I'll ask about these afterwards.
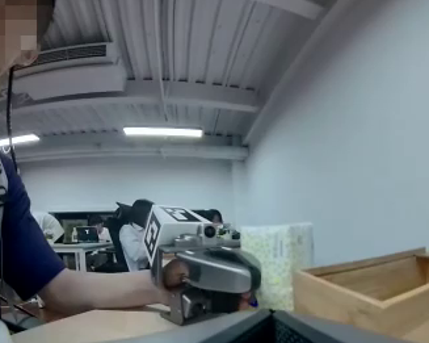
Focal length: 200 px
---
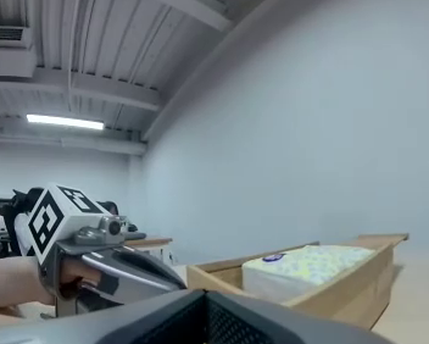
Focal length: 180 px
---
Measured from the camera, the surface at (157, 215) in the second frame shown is 2.0m away.
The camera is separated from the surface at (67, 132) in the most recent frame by 2.0m.
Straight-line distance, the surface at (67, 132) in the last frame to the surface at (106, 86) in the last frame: 0.9m.
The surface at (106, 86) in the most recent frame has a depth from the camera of 1.7m.
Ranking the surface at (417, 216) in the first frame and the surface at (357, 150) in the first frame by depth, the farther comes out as the surface at (357, 150) in the first frame.
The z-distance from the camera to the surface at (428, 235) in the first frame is 0.5m.
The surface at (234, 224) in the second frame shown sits 1.2m from the camera.
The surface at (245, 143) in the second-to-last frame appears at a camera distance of 2.7m.
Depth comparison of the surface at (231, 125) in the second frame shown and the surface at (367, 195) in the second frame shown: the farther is the surface at (231, 125) in the second frame shown.
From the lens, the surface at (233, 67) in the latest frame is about 1.3m away.
